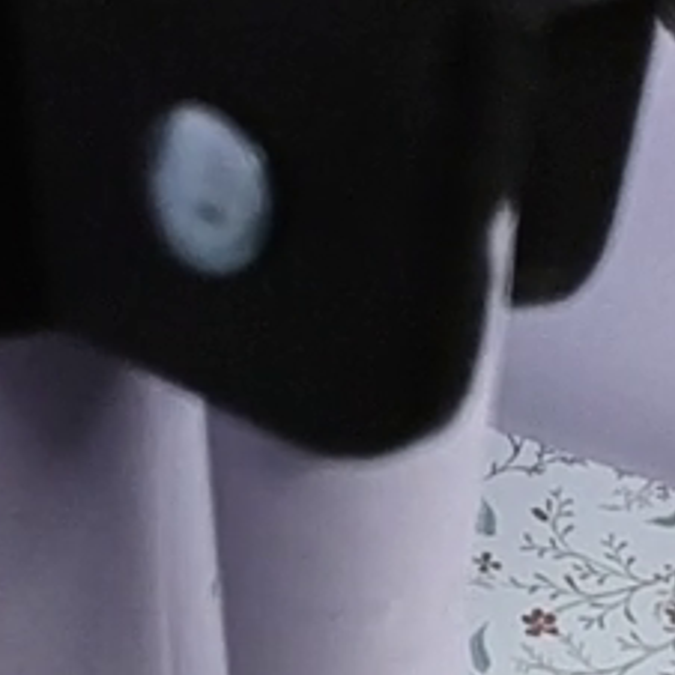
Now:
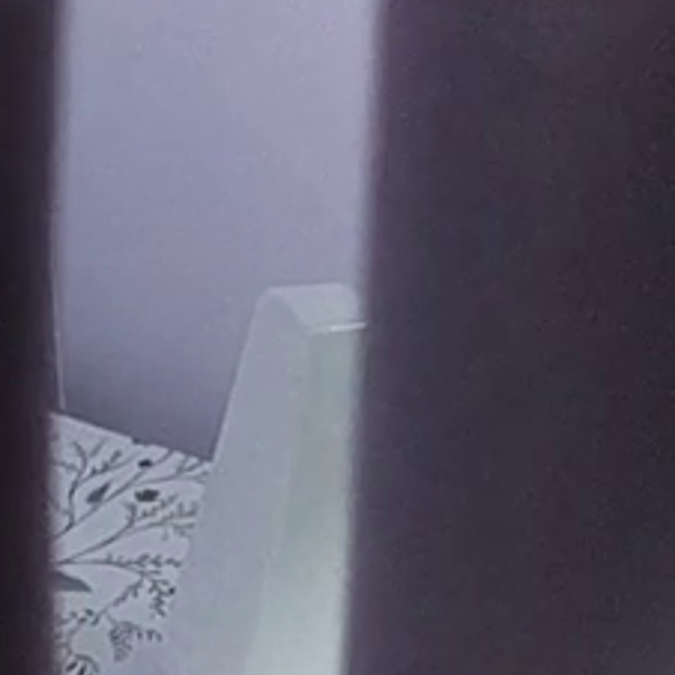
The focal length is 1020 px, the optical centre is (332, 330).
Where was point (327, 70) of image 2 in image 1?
out of view
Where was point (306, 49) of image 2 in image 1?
out of view
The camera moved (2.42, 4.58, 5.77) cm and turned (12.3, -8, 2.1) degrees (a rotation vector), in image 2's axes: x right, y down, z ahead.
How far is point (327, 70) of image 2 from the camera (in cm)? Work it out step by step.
Same point in image 1: out of view, so can't triangulate
Estimated depth ≈ 58.5 cm
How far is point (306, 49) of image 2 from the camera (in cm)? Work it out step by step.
Same point in image 1: out of view, so can't triangulate
Estimated depth ≈ 58.8 cm
